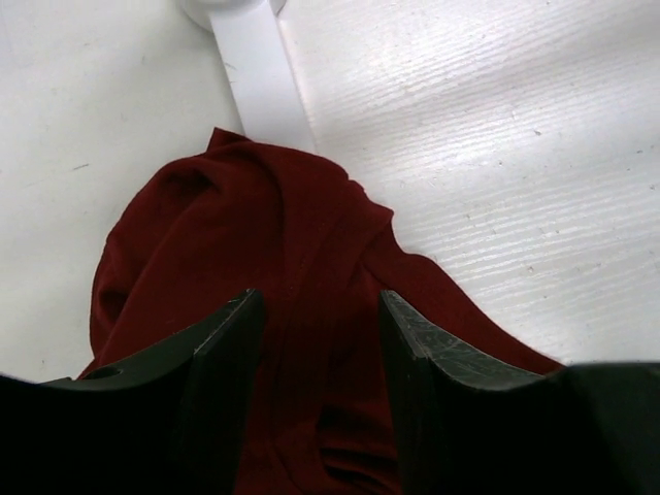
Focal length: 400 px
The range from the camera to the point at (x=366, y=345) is 6.6 inches.
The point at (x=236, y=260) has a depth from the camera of 6.2 inches.
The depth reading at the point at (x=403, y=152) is 7.7 inches.
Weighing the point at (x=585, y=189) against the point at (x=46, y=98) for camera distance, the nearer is the point at (x=585, y=189).
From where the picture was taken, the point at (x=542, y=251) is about 7.5 inches away.
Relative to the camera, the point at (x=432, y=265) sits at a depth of 7.5 inches.
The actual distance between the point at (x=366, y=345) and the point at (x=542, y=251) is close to 3.8 inches.
